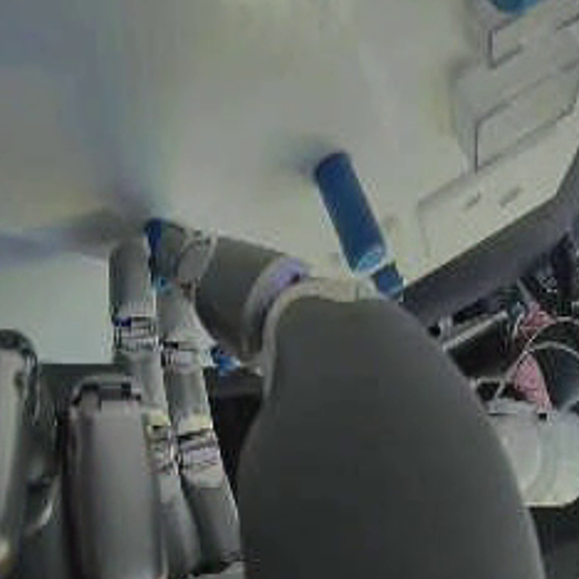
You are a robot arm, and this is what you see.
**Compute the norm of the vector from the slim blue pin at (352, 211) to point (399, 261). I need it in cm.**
~17 cm

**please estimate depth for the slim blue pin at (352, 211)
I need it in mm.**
Roughly 126 mm from the viewpoint.

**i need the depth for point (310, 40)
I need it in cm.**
Point (310, 40) sits about 10 cm away.

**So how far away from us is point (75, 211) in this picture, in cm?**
Close to 10 cm.

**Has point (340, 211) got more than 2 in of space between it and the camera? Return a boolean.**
true

